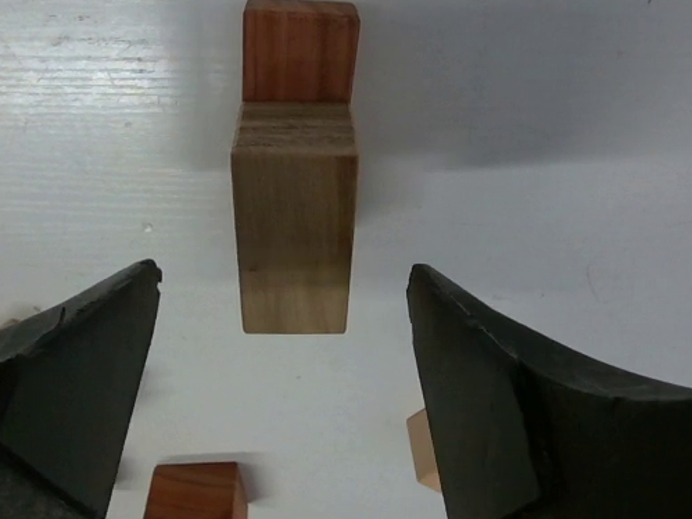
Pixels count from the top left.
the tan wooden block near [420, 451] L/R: right
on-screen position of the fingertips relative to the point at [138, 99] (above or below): below
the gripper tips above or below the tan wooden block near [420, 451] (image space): above
